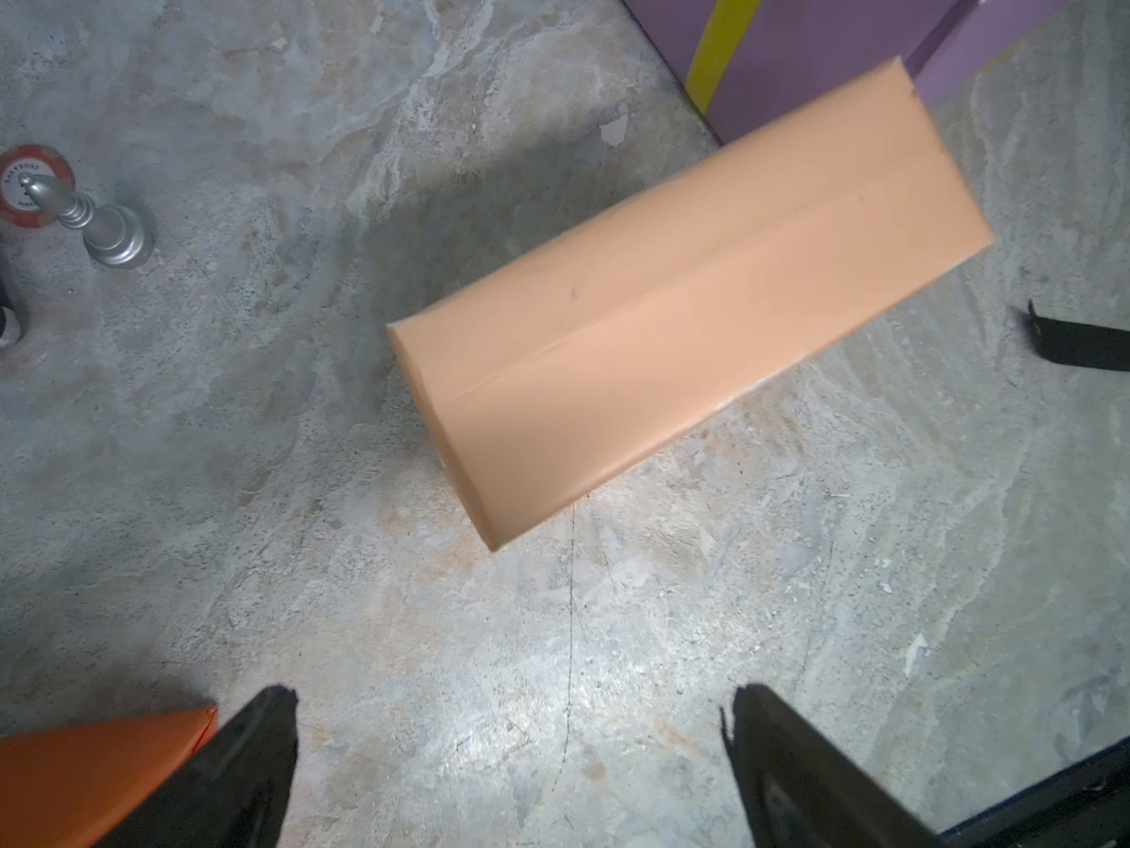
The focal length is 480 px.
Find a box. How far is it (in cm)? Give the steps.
Position in the image: (599, 345)
Opposite edges: (434, 441), (954, 165)
Size in the image = √((954 - 434)² + (441 - 165)²) = 589 px
True size ≈ 16.4 cm
Depth = focal length × true size / size in the image = 480 × 16.4 / 589 = 13.4 cm
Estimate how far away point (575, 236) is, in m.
0.128
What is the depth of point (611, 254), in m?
0.127
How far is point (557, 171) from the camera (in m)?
0.262
